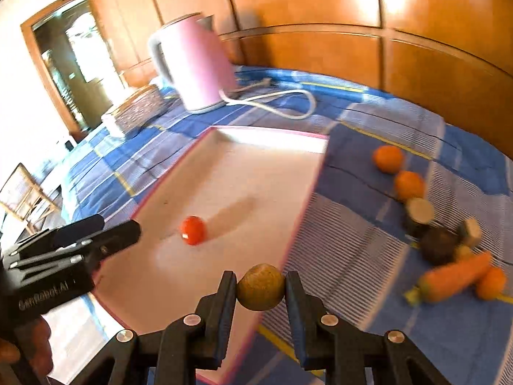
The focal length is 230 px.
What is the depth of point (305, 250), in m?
0.21
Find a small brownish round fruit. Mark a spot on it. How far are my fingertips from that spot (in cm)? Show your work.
Where the fingertips would meet: at (261, 278), depth ≈ 12.9 cm
Small brownish round fruit: at (260, 287), depth ≈ 10.7 cm
Forward = object depth − fingertip depth = 10.7 − 12.9 = -2.2 cm
Right of the fingertips ≈ -0.1 cm
Down from the fingertips ≈ -0.2 cm
Distance = √(forward² + right² + down²) = √((-2.2)² + (-0.1)² + (-0.2)²) = 2.2 cm
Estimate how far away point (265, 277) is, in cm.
10.9
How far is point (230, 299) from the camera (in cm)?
9.5
